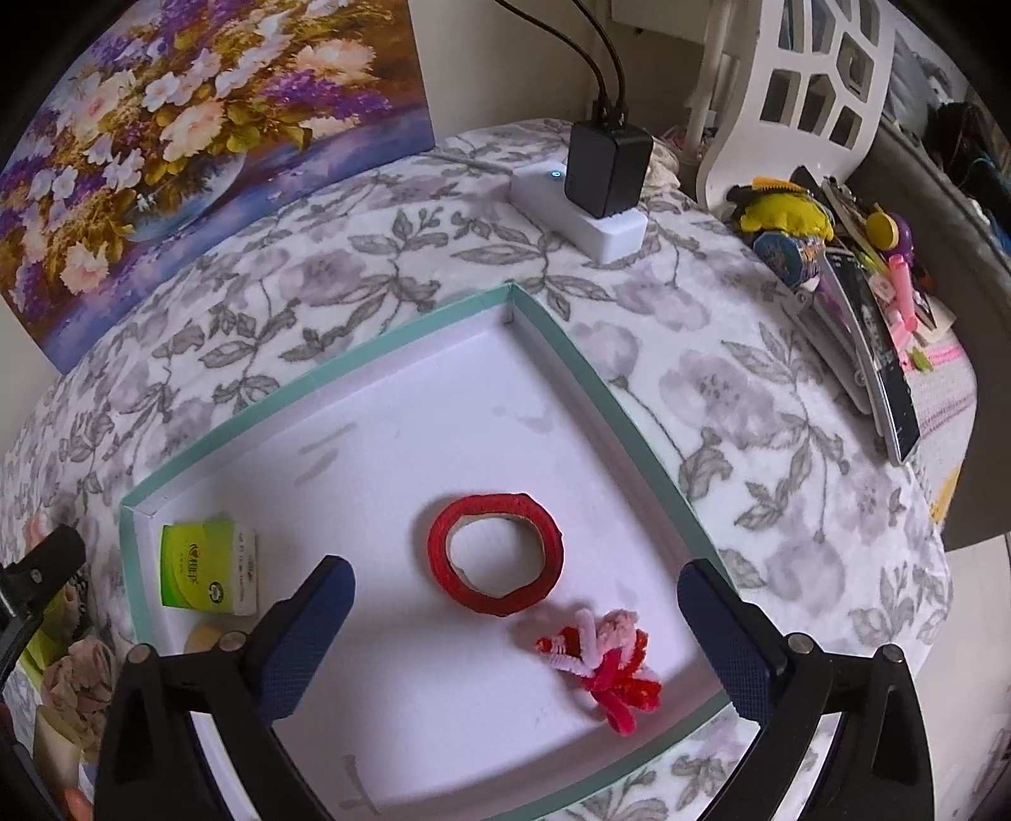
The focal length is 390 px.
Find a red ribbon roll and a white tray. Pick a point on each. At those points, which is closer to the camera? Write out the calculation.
Red ribbon roll: at (517, 506), depth ~ 16.1 cm
White tray: at (433, 711), depth ~ 14.0 cm
Compare the depths: 14.0 < 16.1
Closer to the camera: white tray
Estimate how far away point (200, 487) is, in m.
0.181
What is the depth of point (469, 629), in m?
0.155
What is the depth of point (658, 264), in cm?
24.8
